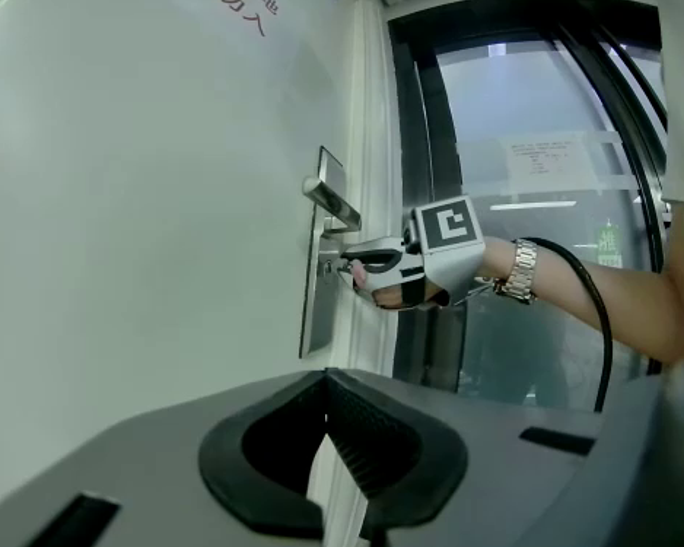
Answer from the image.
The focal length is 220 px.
The distance from the plate at (323, 273) to point (476, 393) is 0.660m.
Of point (210, 296) and the plate at (323, 273), the more distant from the viewpoint is the plate at (323, 273).
Checking point (247, 232) against point (476, 393), the one with less depth is point (247, 232).
The estimated depth of point (142, 184) from the camera is 0.124m.
